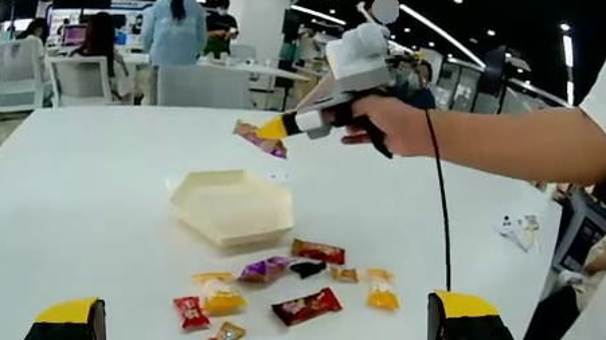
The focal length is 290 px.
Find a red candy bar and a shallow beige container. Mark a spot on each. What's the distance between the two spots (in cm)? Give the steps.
Red candy bar: at (297, 311), depth ≈ 30.0 cm
Shallow beige container: at (234, 207), depth ≈ 49.7 cm
Difference in the image plane ≈ 13.1 cm
Depth difference = 49.7 - 30.0 = 19.7 cm
Distance = sqrt(difference in the image plane^2 + depth difference^2) = sqrt(13.1^2 + 19.7^2) = 23.7 cm
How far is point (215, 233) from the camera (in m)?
0.39
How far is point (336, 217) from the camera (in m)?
0.54
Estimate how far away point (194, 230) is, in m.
0.42
